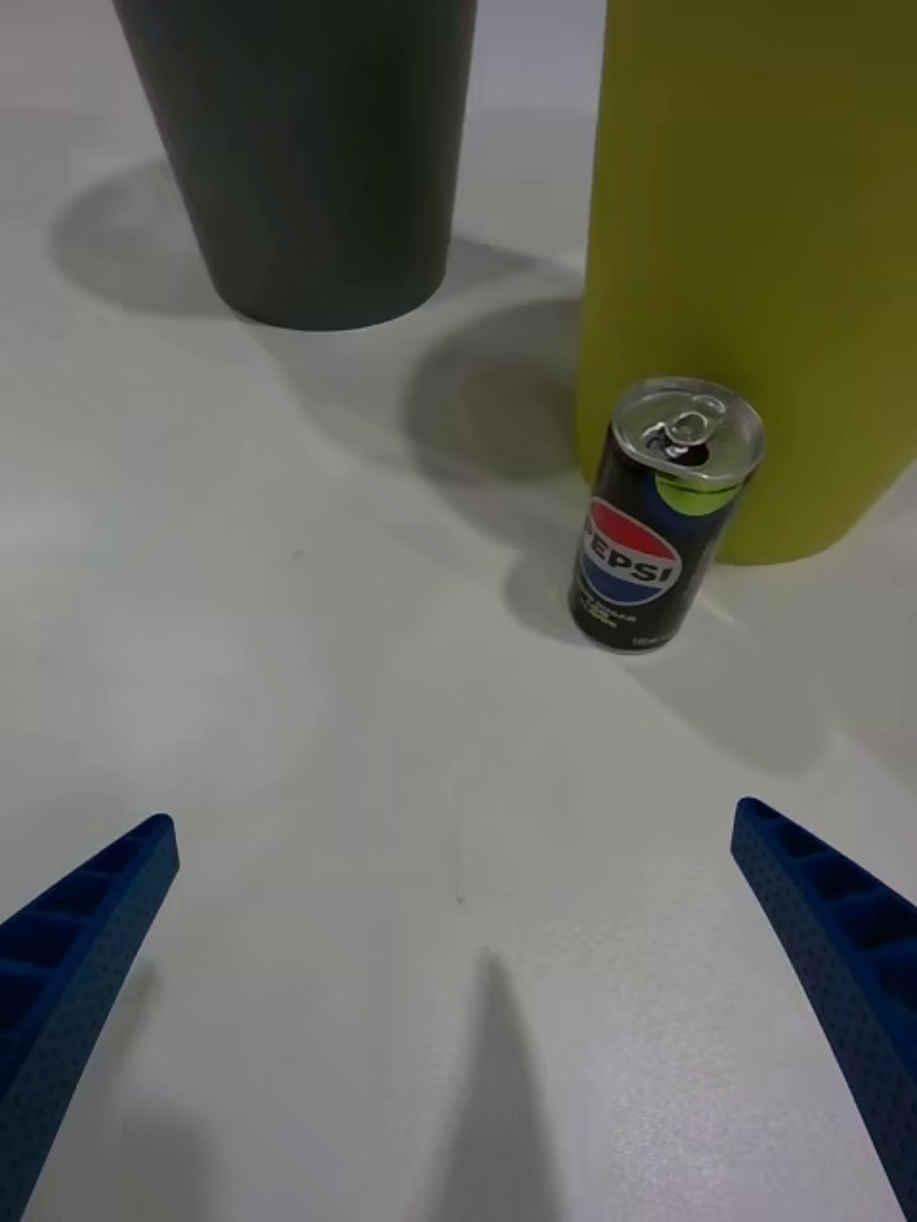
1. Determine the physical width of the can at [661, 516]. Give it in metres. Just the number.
0.048
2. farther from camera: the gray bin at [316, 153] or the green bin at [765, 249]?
gray bin
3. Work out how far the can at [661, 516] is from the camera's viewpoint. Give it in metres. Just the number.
0.252
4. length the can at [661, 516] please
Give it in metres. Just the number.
0.112
